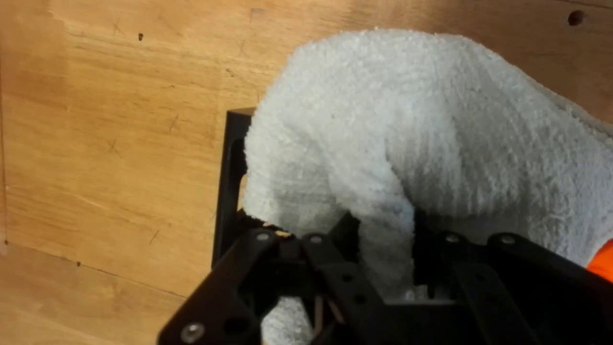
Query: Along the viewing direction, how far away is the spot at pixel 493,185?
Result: 5.1 inches.
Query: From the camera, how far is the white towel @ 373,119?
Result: 5.3 inches.
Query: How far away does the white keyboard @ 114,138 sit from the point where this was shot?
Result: I can't tell, because I don't see any white keyboard.
